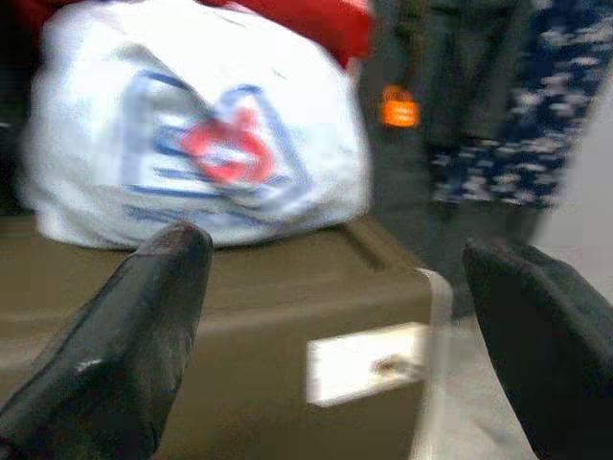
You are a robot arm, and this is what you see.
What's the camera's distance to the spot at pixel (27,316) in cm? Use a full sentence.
The camera sees the spot at pixel (27,316) at a depth of 26.0 cm.
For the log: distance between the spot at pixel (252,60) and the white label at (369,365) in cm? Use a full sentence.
Measured in 3D, the distance from the spot at pixel (252,60) to the white label at (369,365) is 27.4 cm.
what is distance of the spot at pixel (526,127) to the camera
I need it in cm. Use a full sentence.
The estimated depth of the spot at pixel (526,127) from the camera is 103.3 cm.
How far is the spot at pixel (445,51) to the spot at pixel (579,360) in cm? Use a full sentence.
A string stretched from the spot at pixel (445,51) to the spot at pixel (579,360) would measure 95.5 cm.
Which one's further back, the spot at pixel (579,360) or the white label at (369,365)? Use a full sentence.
Given the spot at pixel (579,360) and the white label at (369,365), the farther one from the lens is the white label at (369,365).
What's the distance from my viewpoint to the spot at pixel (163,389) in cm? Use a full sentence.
The camera sees the spot at pixel (163,389) at a depth of 7.0 cm.
